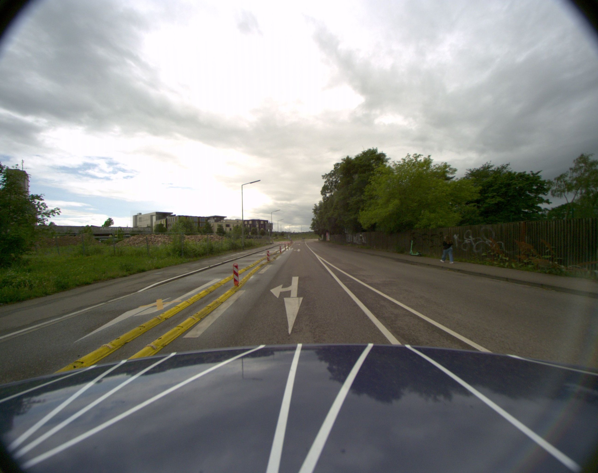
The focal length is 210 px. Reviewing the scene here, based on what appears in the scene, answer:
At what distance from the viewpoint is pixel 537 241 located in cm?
858

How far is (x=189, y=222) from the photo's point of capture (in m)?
67.1

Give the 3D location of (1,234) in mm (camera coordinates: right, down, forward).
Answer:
(-14556, -190, 10242)

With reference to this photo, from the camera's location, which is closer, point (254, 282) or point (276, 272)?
point (254, 282)

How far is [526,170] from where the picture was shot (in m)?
45.8

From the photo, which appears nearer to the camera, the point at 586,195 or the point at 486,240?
the point at 486,240

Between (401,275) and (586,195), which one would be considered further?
(586,195)

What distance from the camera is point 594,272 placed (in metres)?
7.04

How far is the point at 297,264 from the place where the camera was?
13.0 m

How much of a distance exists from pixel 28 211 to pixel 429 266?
20.6 m

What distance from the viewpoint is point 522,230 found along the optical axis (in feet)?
30.0

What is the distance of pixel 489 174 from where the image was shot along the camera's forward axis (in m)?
53.4

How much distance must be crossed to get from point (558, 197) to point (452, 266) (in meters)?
67.9

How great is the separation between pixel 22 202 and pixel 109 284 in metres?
8.05

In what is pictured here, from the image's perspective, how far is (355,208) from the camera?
83.5 ft

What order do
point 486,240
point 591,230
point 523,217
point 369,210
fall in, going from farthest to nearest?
point 523,217 → point 369,210 → point 486,240 → point 591,230

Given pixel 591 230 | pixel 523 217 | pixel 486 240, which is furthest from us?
pixel 523 217

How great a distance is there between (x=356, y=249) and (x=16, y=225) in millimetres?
26191

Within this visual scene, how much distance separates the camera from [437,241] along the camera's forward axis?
1426 centimetres

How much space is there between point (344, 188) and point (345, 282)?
2587 cm

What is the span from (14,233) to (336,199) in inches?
1010

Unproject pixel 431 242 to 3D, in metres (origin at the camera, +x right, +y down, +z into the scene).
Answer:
(9.29, 0.24, 14.87)

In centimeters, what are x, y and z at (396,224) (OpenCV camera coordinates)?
(783, -116, 1698)
